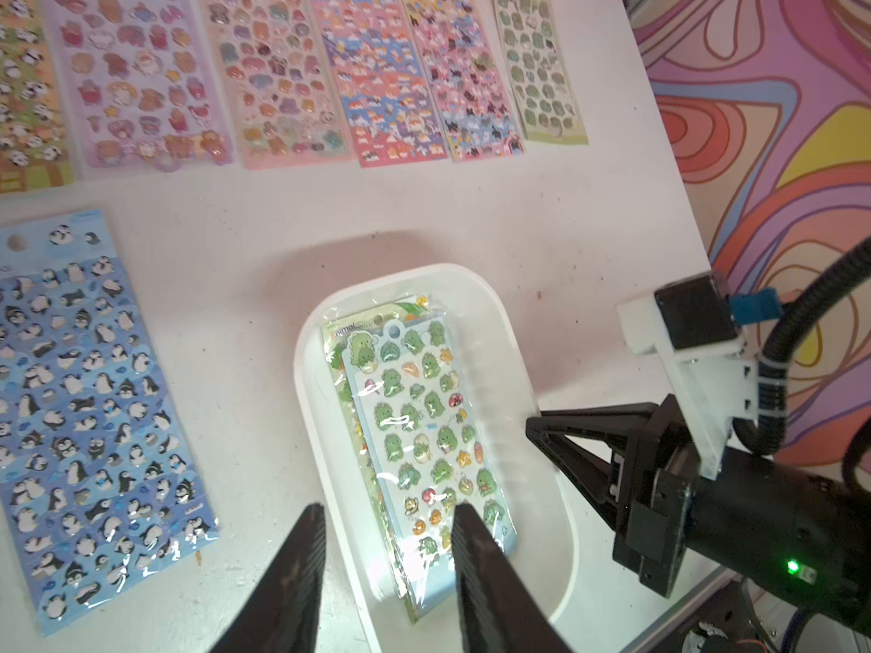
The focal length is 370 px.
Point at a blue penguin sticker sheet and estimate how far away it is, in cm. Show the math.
Location: (27, 291)
Opposite edges: (3, 227), (132, 586)
Size in pixels = √((132 - 3)² + (586 - 227)²) = 381 px
Actual size ≈ 22.1 cm
Depth = focal length × actual size / size in pixels = 370 × 22.1 / 381 = 21.5 cm
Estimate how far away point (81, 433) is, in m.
0.225
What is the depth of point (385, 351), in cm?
30.1
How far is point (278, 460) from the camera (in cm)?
26.1
